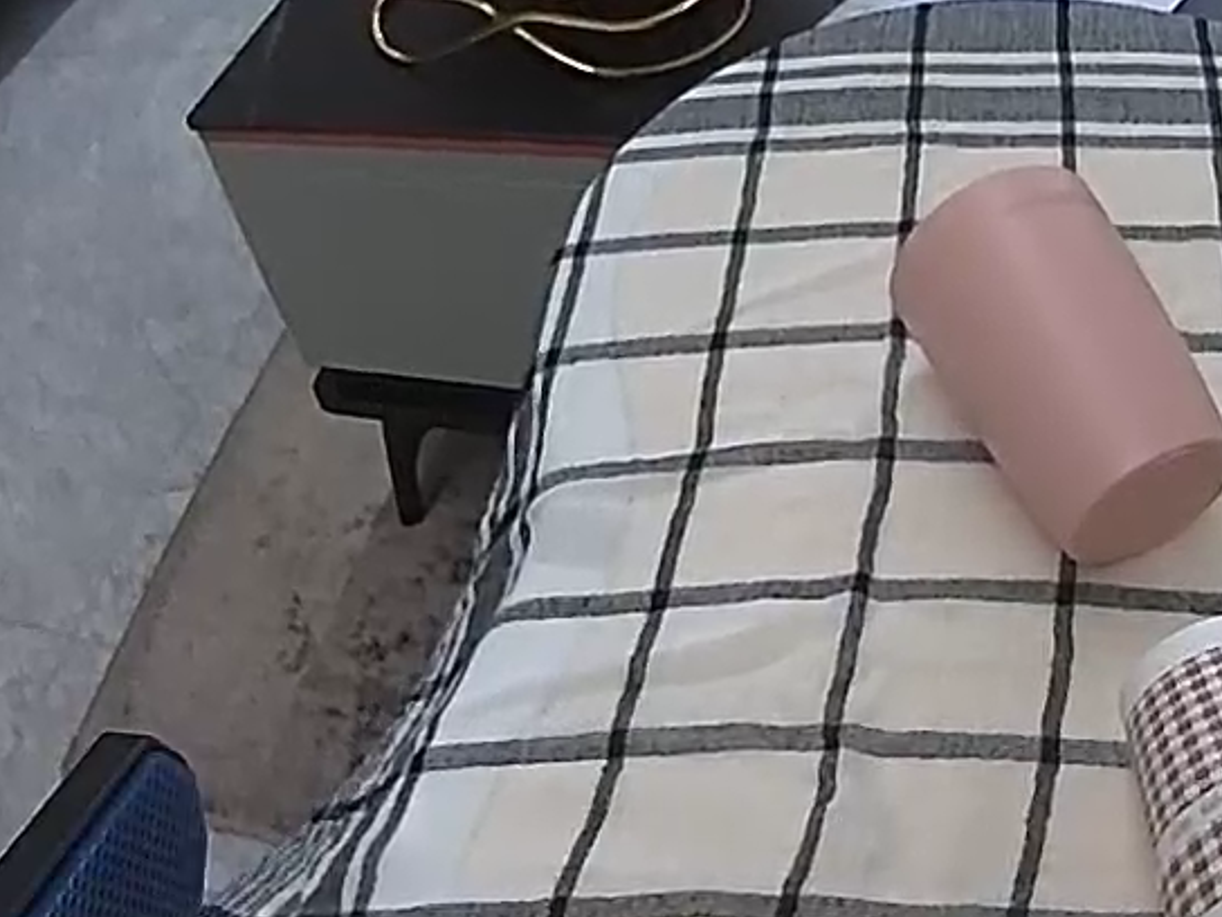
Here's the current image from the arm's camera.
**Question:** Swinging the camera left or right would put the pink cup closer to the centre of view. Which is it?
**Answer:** Right

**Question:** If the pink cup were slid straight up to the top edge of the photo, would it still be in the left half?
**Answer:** No

